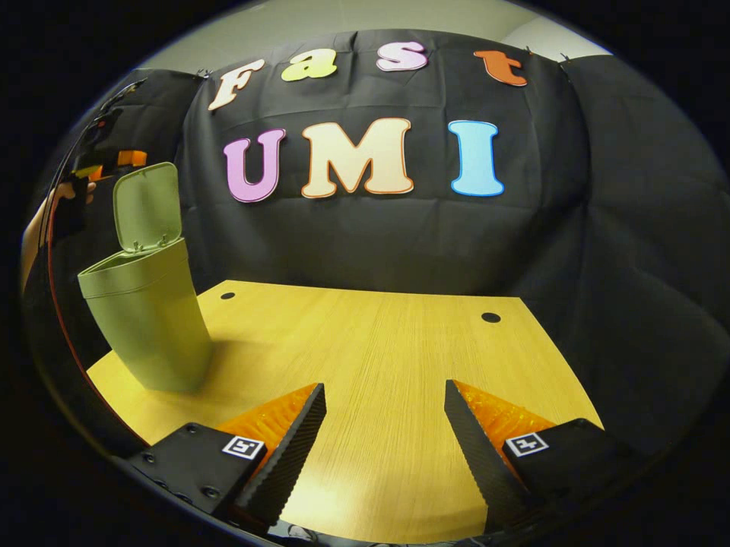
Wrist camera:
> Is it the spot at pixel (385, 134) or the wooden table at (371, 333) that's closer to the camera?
the wooden table at (371, 333)
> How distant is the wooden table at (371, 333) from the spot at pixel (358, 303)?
15.8 cm
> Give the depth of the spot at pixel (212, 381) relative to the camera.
34.2 cm
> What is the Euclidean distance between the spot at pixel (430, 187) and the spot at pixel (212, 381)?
72.0 cm
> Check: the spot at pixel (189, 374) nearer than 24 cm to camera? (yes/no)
no
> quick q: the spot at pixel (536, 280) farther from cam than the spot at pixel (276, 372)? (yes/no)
yes
